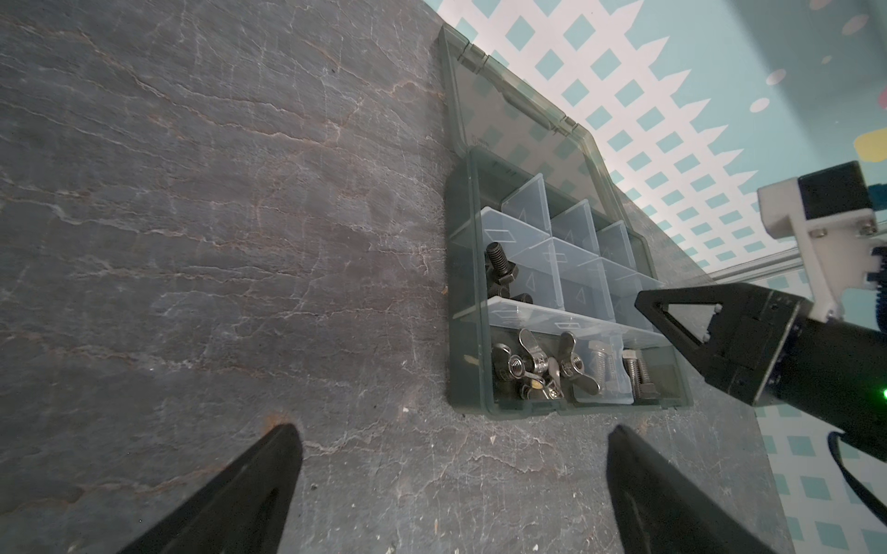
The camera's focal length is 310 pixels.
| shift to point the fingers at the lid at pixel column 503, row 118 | right: 7.4 cm, up: 7.0 cm |
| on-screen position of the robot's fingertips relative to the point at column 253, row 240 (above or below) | below |
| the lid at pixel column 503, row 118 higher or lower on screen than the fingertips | higher |
